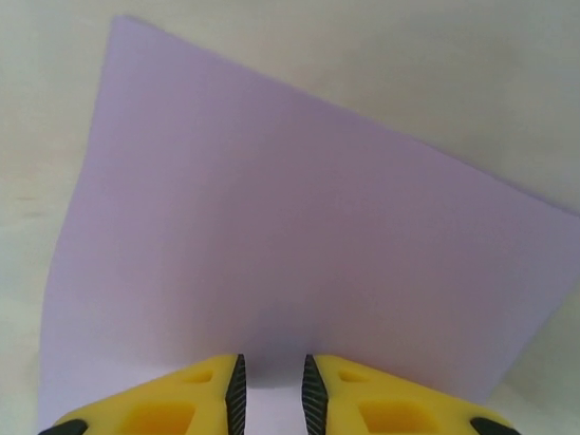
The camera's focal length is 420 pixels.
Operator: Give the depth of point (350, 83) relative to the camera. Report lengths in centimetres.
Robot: 7.4 centimetres
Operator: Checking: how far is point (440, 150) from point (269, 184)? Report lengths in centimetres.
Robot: 3.2 centimetres
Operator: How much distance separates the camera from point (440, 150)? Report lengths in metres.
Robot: 0.073 metres
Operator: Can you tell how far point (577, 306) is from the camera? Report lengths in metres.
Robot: 0.075 metres
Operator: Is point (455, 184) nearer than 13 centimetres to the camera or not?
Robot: yep
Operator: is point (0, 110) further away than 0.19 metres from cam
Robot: nope
